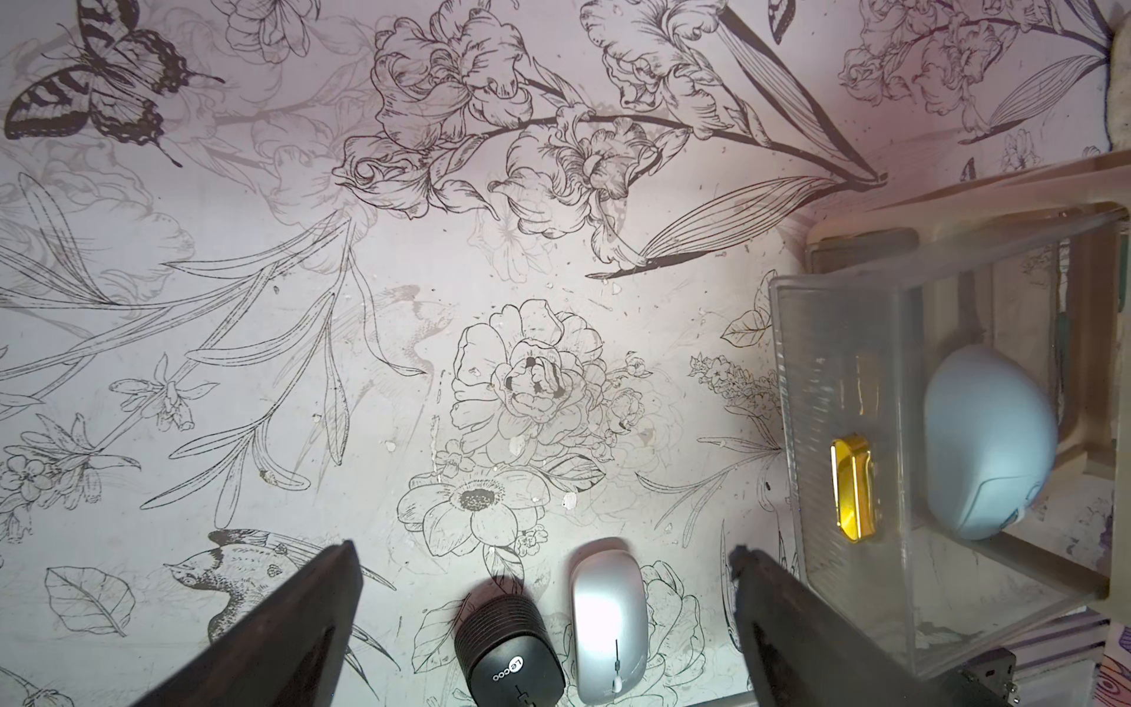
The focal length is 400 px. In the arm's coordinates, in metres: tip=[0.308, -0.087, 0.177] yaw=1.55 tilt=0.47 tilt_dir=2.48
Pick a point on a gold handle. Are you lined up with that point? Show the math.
Gold handle: at (849, 487)
Where the gripper would land: (472, 403)
Gap right in the image ≈ 0.161 m
Gap up in the image ≈ -0.021 m
Image right, in the arm's axes = (cos(yaw), sin(yaw)) = (cos(1.55), sin(1.55)) = (0.021, 1.000)
Image up, in the arm's axes = (-sin(yaw), cos(yaw)) = (-1.000, 0.021)
Move = gap right * image right + gap up * image up = 0.161 * (0.021, 1.000) + (-0.021) * (-1.000, 0.021) = (0.024, 0.161) m
Target = tip + move = (0.308, -0.087) + (0.024, 0.161) = (0.332, 0.074) m
Distance to move = sqrt(0.024^2 + 0.161^2) = 0.163 m
Lined up (within 0.02 m)? 0.163 >= 0.02, so no
